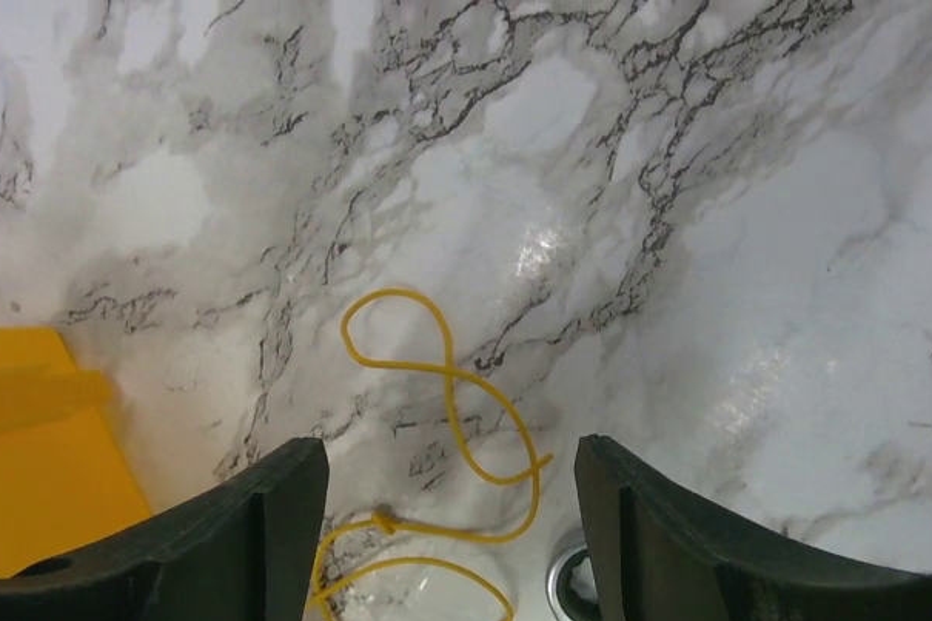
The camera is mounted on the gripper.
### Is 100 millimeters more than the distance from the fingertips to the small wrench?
Yes

